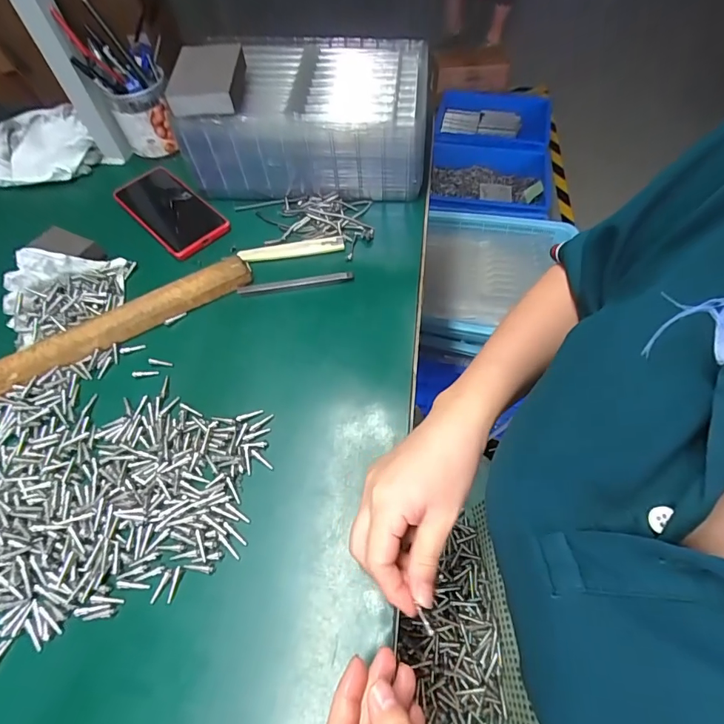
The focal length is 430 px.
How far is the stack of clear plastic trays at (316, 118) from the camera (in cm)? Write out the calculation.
Endpoints: (173, 115), (426, 120)
Physical size ≈ 31.2 cm
Size in the image = √((426 - 173)² + (120 - 115)²) = 253 px
Distance from the camera = focal length · physical size / size in the image = 430 · 31.2 / 253 = 53.0 cm
